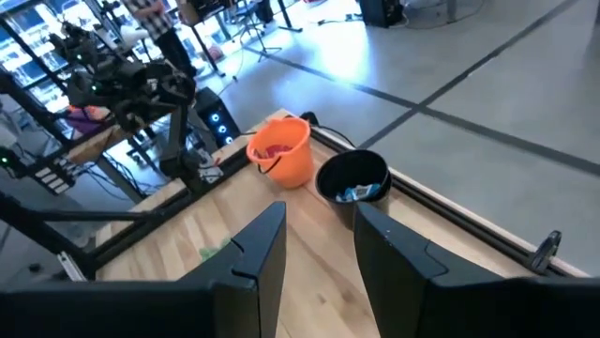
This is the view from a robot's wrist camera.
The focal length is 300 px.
From the lens, the point at (127, 87) is about 68.0 centimetres away.
In the comparison between the point at (508, 26) and the point at (398, 319), the closer to the camera is the point at (398, 319).
In this image, the depth of the point at (287, 203) is roughly 76.8 centimetres.
From the viewpoint of this photo, the point at (454, 199) is 156.5 centimetres away.
The segment joining the point at (287, 203) and the point at (172, 33) has a length of 355.2 centimetres.
Between the point at (398, 319) and the point at (127, 87), the distance is 76.1 centimetres.
The point at (172, 33) appears at a camera distance of 355.5 centimetres.
Seen from the camera, the point at (38, 241) lies at a depth of 75.8 centimetres.
